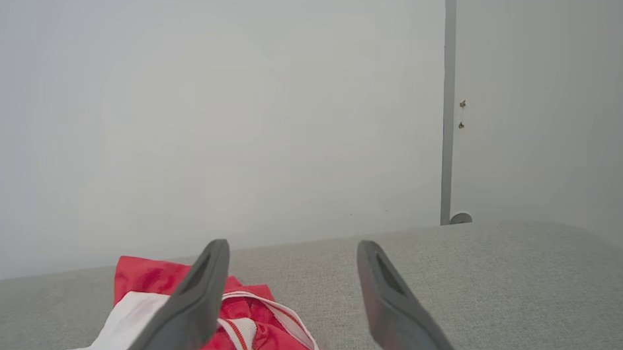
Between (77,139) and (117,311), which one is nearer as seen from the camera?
(117,311)

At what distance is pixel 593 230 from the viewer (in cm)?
68.0

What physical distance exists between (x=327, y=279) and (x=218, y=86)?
0.36m

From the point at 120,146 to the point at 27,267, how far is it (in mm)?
357

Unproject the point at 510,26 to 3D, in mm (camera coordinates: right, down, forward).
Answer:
(322, -241, 554)

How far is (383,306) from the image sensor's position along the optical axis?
82 mm

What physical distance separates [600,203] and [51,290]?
3.199ft

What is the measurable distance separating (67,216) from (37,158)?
0.391 feet

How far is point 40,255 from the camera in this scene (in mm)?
613

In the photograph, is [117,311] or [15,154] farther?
[15,154]

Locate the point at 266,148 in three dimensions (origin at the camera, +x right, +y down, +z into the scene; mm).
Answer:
(-81, -45, 575)

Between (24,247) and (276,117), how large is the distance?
58.2 centimetres

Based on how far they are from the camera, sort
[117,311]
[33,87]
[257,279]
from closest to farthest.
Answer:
[117,311] < [257,279] < [33,87]

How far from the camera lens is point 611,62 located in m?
0.58

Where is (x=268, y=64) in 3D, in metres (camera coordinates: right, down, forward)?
(-0.070, -0.178, 0.532)

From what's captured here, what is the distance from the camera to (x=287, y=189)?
602 mm

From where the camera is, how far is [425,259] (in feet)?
1.25

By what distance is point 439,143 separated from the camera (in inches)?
23.23

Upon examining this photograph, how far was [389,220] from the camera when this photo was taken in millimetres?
632

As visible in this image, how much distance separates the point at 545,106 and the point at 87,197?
849mm

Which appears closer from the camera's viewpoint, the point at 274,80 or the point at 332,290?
the point at 332,290

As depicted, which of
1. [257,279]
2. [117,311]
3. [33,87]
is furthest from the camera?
[33,87]

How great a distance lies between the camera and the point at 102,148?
557 mm
